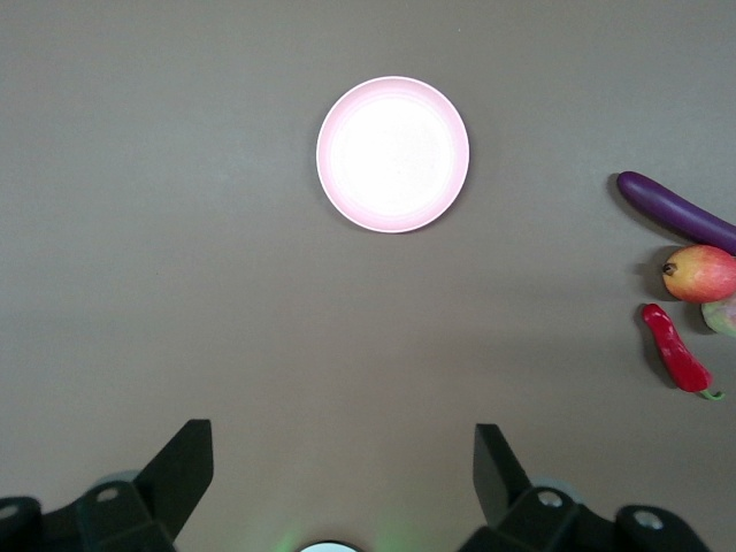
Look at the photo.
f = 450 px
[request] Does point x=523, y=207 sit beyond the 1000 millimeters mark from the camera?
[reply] no
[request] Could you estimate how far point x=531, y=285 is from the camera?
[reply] 618 millimeters
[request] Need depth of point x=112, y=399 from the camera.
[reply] 677 millimeters
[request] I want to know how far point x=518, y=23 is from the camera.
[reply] 569 millimeters
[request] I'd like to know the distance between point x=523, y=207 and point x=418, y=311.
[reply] 202 millimeters
